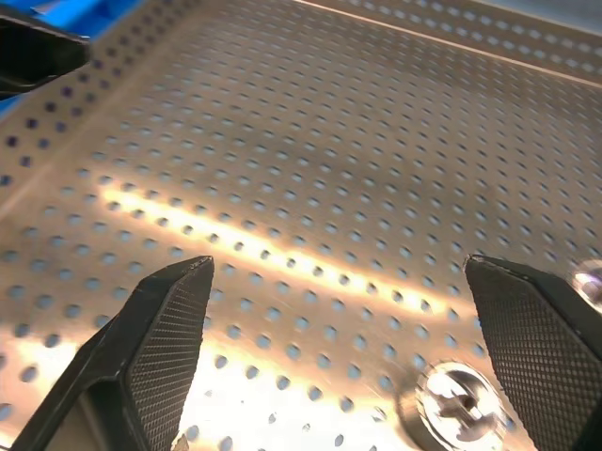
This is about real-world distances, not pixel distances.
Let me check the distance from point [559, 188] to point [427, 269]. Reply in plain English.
Straight line: 16.8 cm.
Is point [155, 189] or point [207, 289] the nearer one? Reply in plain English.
Point [207, 289] is the nearer one.
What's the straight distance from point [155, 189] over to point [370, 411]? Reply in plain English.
About 20.4 cm apart.
